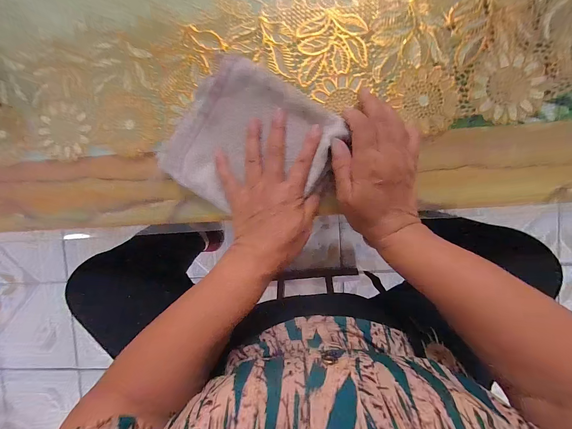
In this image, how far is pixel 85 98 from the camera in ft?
1.043

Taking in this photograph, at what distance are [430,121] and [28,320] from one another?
124.3 cm

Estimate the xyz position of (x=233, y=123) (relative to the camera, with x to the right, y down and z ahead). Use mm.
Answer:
(-59, -104, 291)

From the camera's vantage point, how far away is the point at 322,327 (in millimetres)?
288

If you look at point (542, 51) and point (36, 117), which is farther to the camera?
point (36, 117)

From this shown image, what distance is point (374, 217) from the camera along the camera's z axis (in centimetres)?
25.6

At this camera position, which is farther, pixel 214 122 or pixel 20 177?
pixel 20 177

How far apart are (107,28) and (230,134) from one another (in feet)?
0.689

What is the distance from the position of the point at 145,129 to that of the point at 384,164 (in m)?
0.282

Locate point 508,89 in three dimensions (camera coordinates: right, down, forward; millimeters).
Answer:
(243, -137, 280)

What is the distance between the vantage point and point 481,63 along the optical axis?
0.924 feet

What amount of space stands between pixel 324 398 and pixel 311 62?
0.324m

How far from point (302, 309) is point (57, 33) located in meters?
0.681

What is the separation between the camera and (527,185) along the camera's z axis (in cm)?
29.3

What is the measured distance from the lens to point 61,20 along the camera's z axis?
31.5 centimetres

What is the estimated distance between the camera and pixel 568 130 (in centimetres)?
27.9

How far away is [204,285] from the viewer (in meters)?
0.260

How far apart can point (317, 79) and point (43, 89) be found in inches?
13.54

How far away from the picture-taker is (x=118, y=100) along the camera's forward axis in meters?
0.317

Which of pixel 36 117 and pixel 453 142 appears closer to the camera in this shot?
pixel 453 142

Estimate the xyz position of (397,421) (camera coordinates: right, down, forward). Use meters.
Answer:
(0.064, 0.119, 0.146)
